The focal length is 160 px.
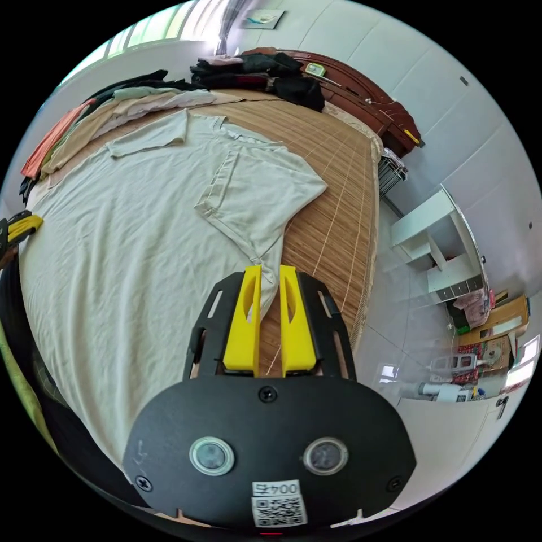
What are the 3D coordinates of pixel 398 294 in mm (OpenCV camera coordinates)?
(1127, 185, 1129)

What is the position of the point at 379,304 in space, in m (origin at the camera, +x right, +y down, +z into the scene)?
(0.818, 0.231, 1.025)

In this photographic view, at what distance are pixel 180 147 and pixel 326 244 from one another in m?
0.376

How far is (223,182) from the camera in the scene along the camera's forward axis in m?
0.238

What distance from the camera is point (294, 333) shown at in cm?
7.1

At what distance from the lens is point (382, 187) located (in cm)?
123.5

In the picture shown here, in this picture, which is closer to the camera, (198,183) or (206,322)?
(206,322)

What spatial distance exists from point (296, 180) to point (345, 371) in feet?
1.066

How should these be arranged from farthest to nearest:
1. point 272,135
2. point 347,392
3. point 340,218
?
point 272,135 > point 340,218 > point 347,392

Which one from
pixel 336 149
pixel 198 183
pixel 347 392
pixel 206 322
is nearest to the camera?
pixel 347 392

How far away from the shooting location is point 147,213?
0.180m

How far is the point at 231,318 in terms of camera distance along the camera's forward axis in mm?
77

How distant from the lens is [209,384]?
0.046 m

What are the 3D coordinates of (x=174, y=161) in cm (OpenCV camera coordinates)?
(-19.5, -22.3, 22.8)

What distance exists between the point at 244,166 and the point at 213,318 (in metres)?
0.303

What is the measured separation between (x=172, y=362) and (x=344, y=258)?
28.7cm

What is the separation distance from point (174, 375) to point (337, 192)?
44.6 centimetres

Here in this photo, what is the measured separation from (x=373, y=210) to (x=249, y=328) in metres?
0.453

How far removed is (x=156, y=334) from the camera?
0.134 m

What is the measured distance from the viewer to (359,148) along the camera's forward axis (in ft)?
2.004

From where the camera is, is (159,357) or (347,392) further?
(159,357)

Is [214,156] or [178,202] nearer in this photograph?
[178,202]

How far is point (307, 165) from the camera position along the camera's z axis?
31.8 cm
